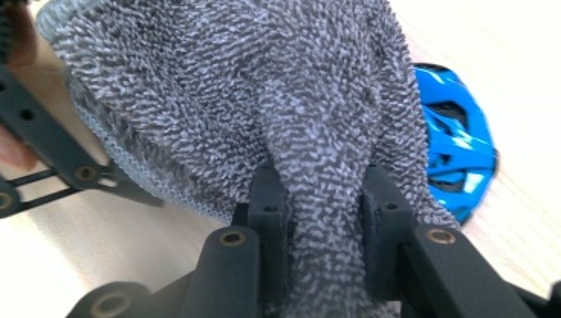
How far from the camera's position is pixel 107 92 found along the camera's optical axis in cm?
8.5

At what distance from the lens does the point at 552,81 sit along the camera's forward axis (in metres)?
0.155

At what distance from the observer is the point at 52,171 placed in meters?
0.107

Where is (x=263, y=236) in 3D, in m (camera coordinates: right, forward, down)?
(-0.004, 0.073, 0.017)

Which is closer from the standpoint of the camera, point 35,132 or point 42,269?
point 35,132

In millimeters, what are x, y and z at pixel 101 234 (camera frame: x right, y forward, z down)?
(-79, 147, 34)

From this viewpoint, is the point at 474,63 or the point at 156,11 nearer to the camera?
the point at 156,11

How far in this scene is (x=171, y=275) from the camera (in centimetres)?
14.0

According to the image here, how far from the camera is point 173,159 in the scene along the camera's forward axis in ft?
0.307

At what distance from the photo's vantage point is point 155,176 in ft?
0.311

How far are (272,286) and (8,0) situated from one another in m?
0.128

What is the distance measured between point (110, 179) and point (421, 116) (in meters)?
0.101

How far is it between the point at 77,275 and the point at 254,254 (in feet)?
0.387

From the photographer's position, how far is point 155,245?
5.69 inches

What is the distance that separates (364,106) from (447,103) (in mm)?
55

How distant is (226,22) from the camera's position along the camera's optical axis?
9.7cm

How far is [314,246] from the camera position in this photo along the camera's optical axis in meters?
0.079

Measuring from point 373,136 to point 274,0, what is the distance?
0.049m

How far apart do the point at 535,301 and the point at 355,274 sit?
3.5 cm

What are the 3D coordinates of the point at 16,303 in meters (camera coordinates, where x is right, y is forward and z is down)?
(-0.112, 0.141, 0.061)

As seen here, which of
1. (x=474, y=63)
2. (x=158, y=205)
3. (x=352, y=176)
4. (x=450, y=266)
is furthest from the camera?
(x=474, y=63)

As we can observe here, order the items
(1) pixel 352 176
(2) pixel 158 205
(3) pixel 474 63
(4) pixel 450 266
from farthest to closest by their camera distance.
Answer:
(3) pixel 474 63, (2) pixel 158 205, (1) pixel 352 176, (4) pixel 450 266

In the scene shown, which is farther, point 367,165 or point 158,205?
point 158,205
